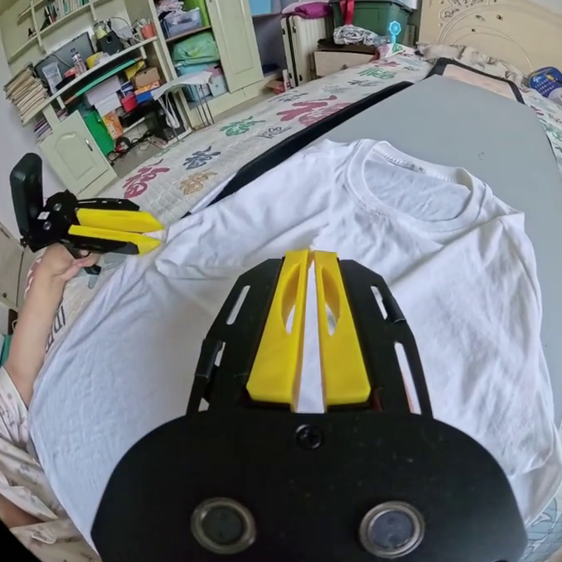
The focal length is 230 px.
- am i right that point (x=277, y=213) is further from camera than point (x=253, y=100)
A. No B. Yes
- A
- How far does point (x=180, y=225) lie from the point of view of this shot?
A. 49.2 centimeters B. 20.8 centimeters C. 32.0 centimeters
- A
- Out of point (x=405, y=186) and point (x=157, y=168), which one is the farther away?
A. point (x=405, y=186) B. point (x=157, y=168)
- B
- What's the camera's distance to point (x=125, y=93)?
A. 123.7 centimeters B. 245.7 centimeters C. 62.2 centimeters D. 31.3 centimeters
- B
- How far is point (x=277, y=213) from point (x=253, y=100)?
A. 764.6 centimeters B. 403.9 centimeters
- B
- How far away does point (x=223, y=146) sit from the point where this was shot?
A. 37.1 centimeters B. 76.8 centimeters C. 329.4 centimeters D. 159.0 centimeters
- B
